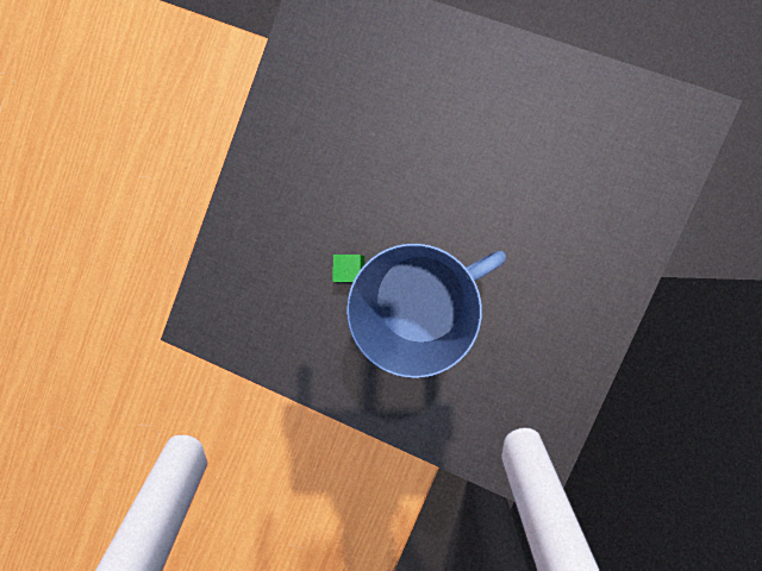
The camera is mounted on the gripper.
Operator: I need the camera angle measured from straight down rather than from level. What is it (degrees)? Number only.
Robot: 8
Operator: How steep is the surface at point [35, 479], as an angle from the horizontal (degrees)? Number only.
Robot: 0
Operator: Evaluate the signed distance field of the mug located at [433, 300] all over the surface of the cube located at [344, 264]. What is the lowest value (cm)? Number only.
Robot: 1.4
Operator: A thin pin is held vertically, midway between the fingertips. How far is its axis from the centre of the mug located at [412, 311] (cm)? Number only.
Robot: 3.4
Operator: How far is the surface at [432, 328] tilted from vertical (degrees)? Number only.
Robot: 90
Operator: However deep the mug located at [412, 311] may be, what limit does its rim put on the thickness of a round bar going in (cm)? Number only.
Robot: 9.0
